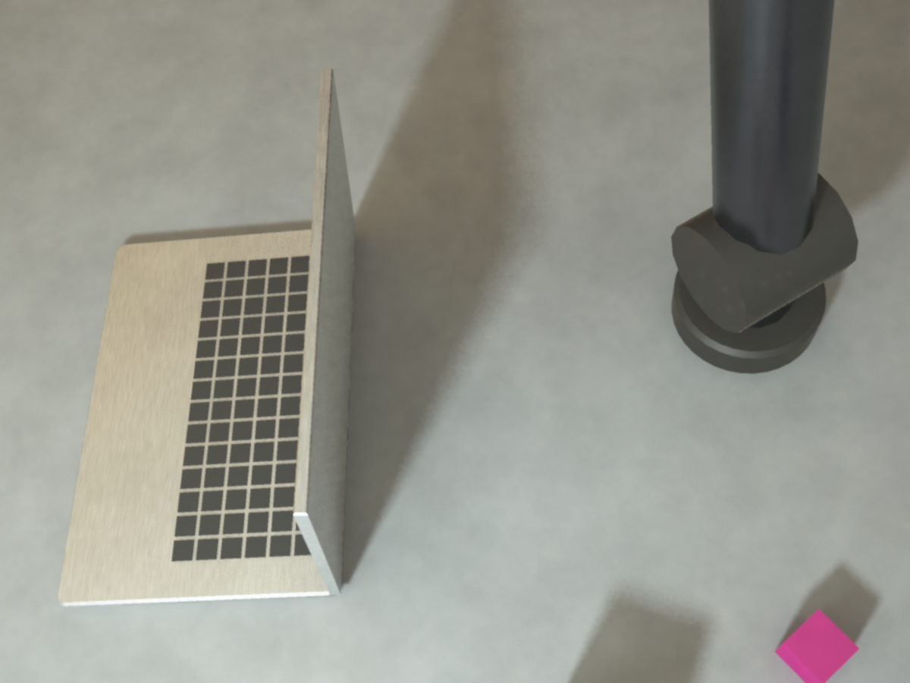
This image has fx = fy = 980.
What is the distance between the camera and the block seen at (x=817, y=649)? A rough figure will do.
About 25 inches
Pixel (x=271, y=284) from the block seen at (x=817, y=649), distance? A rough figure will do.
About 20 inches
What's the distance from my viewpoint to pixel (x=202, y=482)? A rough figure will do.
About 30 inches
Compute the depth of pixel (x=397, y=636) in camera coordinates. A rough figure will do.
About 28 inches
